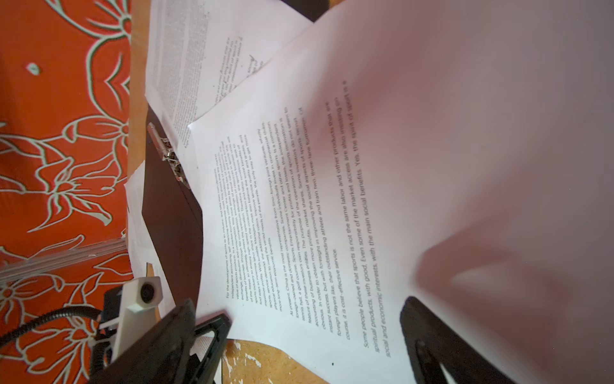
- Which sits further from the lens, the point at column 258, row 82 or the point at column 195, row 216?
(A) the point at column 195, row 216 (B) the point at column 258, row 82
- A
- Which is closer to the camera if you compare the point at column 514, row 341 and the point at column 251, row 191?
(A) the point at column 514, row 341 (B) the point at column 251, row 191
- A
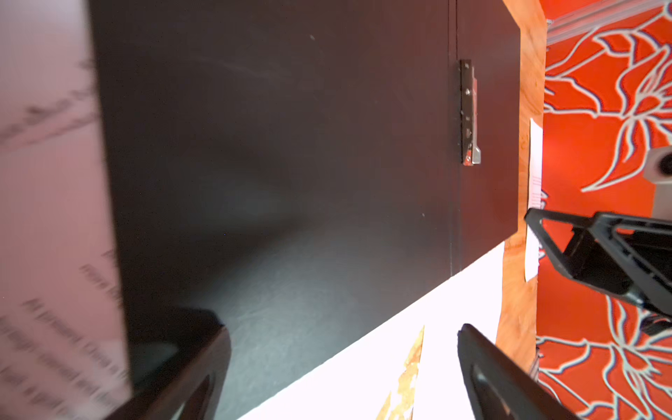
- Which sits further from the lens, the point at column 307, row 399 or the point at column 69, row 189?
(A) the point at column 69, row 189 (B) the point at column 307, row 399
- B
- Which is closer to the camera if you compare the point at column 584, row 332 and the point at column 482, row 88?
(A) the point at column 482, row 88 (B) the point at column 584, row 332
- A
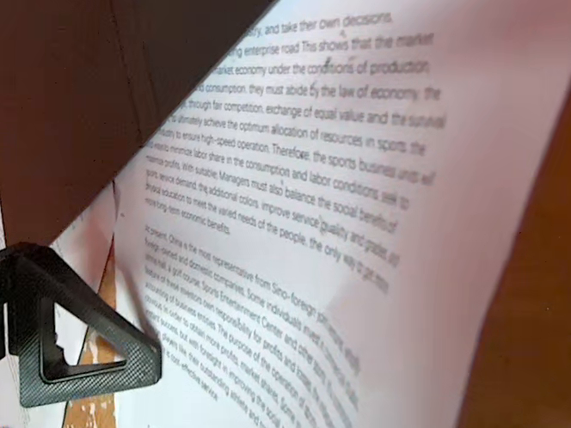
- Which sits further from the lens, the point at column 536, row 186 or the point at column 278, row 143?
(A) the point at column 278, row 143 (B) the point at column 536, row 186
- A
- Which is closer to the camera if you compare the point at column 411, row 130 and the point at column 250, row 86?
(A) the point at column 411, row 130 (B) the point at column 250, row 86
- A
